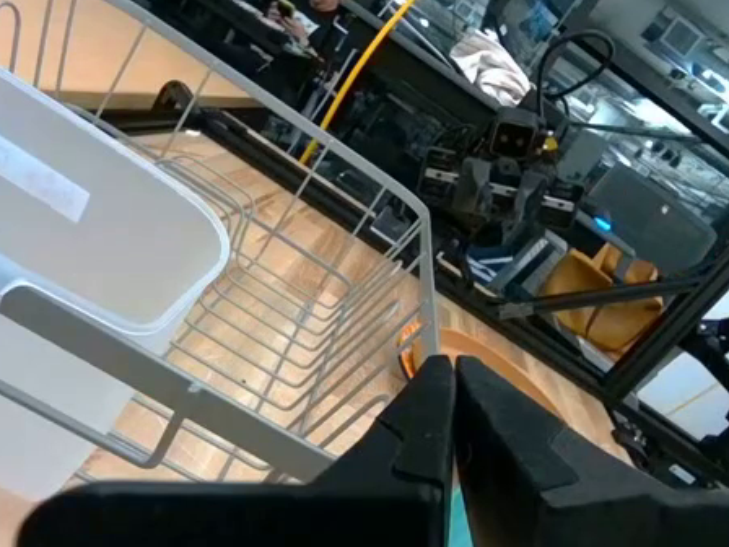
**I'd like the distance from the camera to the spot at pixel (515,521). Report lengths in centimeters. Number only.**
6.4

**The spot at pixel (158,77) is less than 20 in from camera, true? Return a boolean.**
false

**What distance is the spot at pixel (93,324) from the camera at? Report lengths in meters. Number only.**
0.117

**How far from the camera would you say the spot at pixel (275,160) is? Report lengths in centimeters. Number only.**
81.3

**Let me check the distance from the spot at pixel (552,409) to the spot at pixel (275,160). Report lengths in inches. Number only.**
20.8

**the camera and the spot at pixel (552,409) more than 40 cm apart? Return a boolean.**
true

